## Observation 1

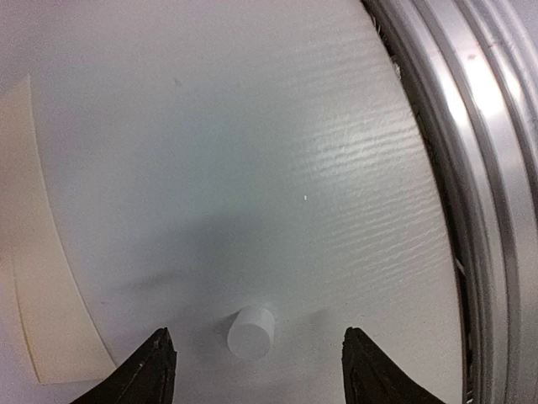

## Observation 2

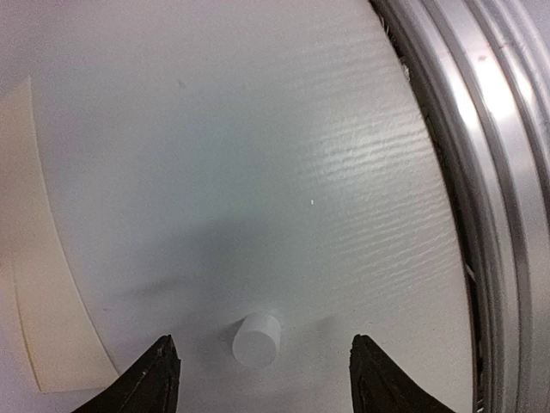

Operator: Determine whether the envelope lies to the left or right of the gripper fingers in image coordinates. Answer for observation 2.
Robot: Left
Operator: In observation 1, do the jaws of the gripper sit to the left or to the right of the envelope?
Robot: Right
